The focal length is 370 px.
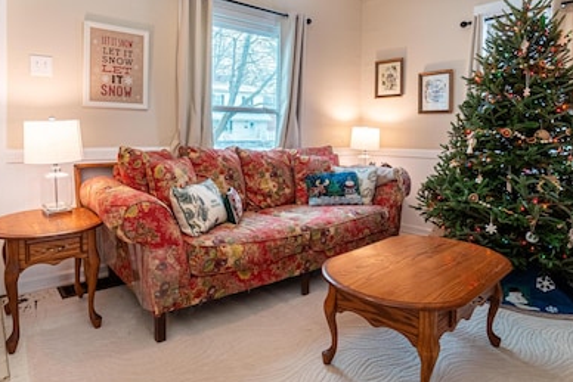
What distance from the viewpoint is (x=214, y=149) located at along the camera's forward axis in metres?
2.97

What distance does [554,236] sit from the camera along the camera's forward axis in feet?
8.17

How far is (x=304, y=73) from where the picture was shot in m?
3.90

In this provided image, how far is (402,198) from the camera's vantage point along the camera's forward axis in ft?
10.5

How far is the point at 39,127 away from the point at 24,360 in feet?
3.92

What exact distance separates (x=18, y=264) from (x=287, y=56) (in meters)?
2.85

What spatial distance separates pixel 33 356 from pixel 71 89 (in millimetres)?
1678

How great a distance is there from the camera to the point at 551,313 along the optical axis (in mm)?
2572

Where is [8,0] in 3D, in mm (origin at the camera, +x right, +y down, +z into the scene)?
(-1806, -1232, 2087)

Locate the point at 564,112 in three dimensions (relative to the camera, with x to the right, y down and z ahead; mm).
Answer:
(1739, -519, 2495)

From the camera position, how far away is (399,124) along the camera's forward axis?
4.22 meters

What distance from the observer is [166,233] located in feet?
6.27

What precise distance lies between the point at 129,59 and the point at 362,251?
7.06ft

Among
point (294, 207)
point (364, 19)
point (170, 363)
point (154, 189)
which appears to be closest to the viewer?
point (170, 363)

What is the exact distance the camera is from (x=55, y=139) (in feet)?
6.51

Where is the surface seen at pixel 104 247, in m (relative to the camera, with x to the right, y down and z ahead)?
(-1.33, 0.39, 2.61)

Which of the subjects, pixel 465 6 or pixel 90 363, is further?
pixel 465 6

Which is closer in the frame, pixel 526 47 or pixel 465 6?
pixel 526 47

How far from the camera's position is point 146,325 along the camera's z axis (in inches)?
84.0

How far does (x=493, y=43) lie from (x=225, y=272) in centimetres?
239

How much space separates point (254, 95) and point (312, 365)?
2450 mm

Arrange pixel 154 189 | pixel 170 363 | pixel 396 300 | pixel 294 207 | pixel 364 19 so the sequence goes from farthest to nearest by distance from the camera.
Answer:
pixel 364 19 > pixel 294 207 > pixel 154 189 > pixel 170 363 > pixel 396 300
